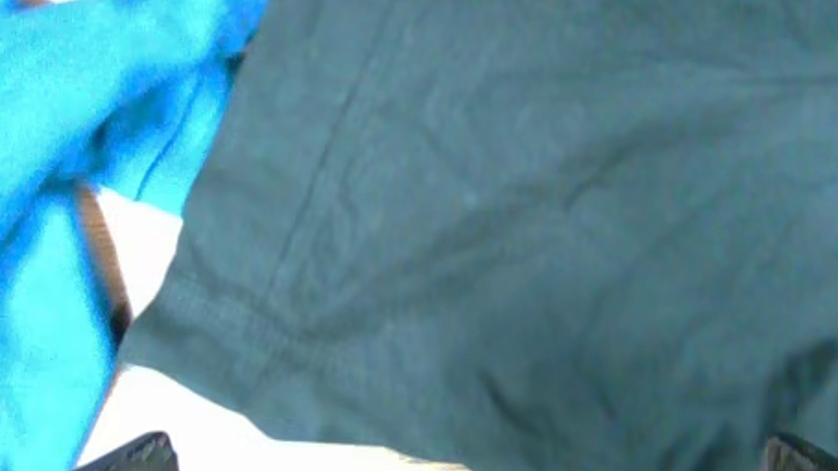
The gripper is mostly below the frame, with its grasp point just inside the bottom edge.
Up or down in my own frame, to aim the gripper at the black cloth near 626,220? Move down.
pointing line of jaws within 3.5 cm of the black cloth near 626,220 no
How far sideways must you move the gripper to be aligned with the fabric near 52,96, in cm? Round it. From here, 14 cm to the left.
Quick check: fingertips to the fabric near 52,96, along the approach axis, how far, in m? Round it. It's 0.13 m.
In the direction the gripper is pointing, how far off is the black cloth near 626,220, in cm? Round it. About 19 cm.
